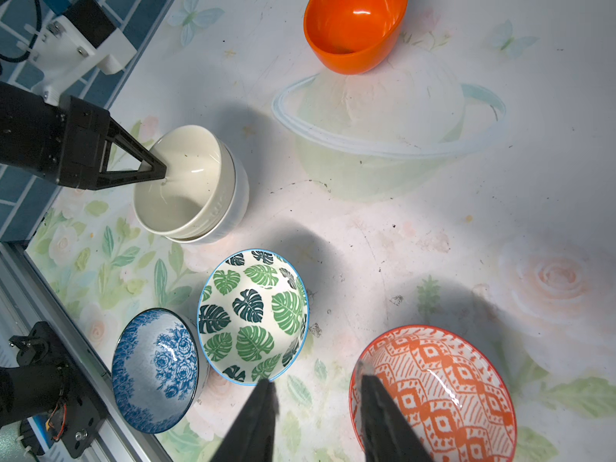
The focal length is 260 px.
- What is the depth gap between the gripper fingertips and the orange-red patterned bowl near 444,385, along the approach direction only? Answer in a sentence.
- The approach-axis offset between the TCP and the orange-red patterned bowl near 444,385 is 94 mm.
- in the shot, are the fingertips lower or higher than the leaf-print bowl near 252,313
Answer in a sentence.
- In the shot, the fingertips appear lower than the leaf-print bowl near 252,313.
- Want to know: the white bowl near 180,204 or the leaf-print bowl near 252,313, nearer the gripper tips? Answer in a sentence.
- Between the white bowl near 180,204 and the leaf-print bowl near 252,313, the end effector is closest to the leaf-print bowl.
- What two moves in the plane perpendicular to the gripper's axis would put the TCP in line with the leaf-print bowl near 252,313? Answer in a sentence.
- In the gripper frame, pointing the fingers straight at the leaf-print bowl near 252,313 calls for a shift of 69 mm to the left and 120 mm down.
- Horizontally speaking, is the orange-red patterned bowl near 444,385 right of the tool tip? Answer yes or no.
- yes
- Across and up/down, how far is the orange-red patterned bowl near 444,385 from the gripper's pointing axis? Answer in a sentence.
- The sideways and vertical offset from the gripper's axis to the orange-red patterned bowl near 444,385 is 121 mm to the right and 130 mm down.
